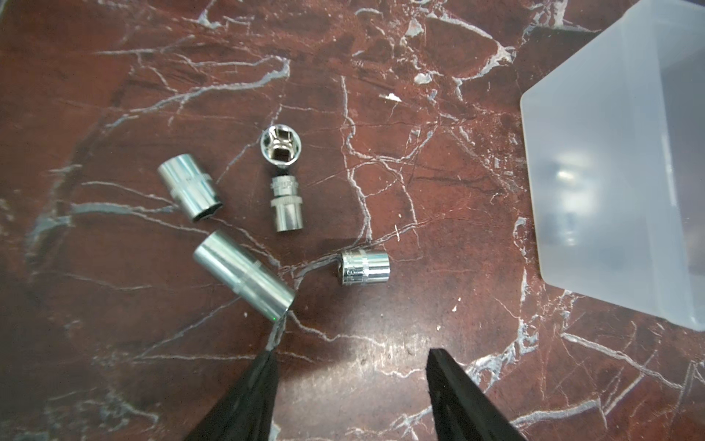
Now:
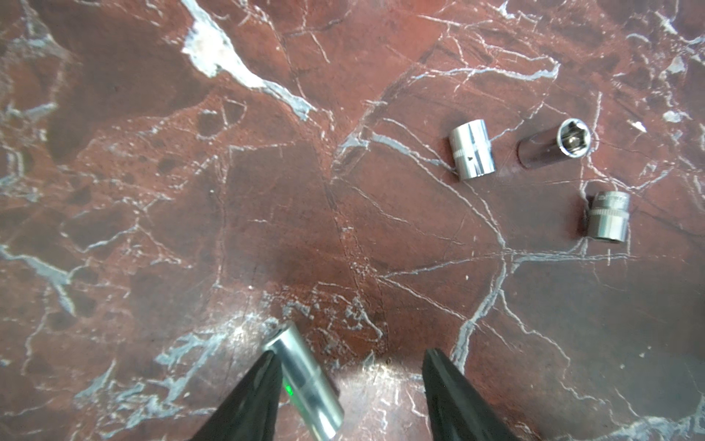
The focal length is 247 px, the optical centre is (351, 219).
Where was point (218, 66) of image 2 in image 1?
out of view
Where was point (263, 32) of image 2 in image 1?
out of view
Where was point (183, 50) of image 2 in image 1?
out of view
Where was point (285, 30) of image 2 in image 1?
out of view
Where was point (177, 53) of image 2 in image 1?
out of view
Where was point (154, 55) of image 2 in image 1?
out of view
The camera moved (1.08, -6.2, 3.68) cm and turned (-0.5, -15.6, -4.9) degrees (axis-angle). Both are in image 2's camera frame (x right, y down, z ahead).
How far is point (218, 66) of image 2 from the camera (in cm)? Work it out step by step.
Match in image 1: out of view, so can't triangulate
Estimated depth ≈ 10.7 cm
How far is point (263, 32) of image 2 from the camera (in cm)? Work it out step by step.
Match in image 1: out of view, so can't triangulate
Estimated depth ≈ 10.8 cm
